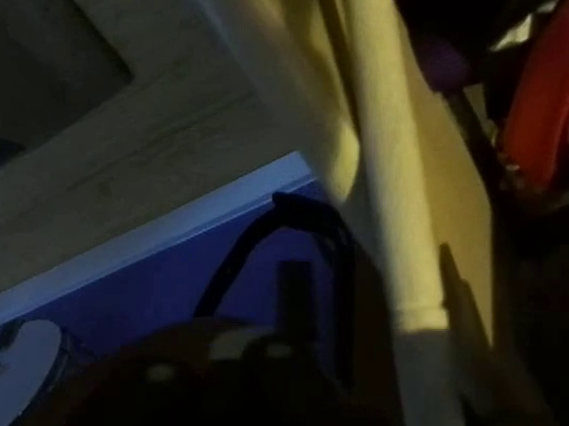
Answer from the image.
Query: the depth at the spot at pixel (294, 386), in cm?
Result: 11.3
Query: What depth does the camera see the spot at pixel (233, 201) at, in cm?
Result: 123.8
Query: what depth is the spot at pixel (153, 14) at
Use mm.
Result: 1128
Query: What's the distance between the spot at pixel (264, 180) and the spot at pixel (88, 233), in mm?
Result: 362
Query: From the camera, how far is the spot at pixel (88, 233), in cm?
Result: 138.1
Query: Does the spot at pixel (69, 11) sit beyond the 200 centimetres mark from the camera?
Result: no
